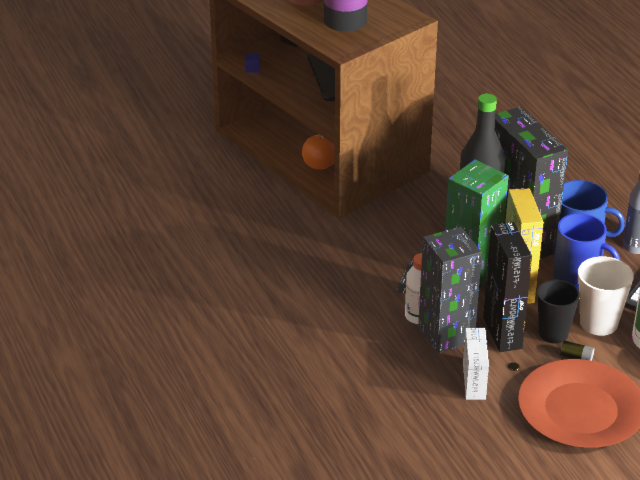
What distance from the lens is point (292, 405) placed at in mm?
2539

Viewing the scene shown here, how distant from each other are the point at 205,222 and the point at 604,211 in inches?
27.89

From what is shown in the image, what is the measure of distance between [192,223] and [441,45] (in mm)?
780

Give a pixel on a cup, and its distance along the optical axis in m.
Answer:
(603,293), 2.599 m

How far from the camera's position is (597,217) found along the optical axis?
2.809m

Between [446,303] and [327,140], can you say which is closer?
[446,303]

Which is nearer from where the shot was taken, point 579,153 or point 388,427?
point 388,427

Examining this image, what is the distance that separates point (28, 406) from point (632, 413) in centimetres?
94.3

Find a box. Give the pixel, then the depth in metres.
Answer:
(507, 286), 2.550 metres

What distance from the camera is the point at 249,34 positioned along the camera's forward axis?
3049 mm

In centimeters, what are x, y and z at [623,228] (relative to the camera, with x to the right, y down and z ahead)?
(53.1, -2.0, 282.7)

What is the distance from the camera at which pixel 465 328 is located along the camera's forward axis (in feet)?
8.441

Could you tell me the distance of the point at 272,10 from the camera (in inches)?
112.53

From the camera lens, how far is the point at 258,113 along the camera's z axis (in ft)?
10.368

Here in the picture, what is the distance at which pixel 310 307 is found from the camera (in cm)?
272.5

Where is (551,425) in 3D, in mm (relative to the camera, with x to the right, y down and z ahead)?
(357, 286, 2493)

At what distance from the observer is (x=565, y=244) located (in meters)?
2.715

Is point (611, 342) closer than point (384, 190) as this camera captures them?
Yes

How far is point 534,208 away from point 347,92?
381mm
